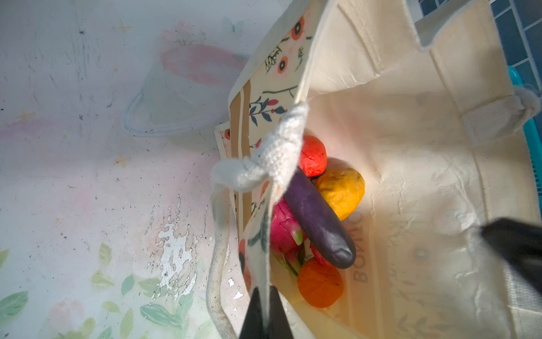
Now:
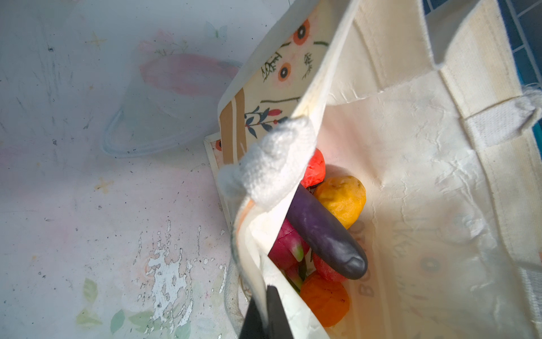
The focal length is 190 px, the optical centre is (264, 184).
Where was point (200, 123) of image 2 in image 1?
[212, 111]
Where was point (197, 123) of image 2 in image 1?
[210, 110]
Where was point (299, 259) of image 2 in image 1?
[298, 243]
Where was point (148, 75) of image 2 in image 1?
[168, 62]
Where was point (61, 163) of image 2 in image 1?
[86, 137]
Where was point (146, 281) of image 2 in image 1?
[156, 251]
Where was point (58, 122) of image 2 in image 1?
[84, 99]
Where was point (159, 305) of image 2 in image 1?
[166, 274]
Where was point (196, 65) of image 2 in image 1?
[213, 56]
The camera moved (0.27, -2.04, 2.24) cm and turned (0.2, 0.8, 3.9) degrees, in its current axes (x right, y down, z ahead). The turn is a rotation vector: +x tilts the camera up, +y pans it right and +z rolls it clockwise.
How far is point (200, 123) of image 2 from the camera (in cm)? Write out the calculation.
In image 1: (212, 111)
Lens distortion: small
With the camera's turn undone = (212, 111) rotated by (-0.2, -0.8, -3.9) degrees = (204, 115)
Parallax in y = 115 - 123 = -8 px, too small to triangulate
Depth by eye ≈ 33.1 cm
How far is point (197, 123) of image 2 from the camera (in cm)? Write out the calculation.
In image 1: (210, 110)
Lens distortion: small
With the camera's turn undone = (210, 110) rotated by (-0.2, -0.8, -3.9) degrees = (202, 114)
Parallax in y = 114 - 123 = -9 px, too small to triangulate
Depth by eye ≈ 33.0 cm
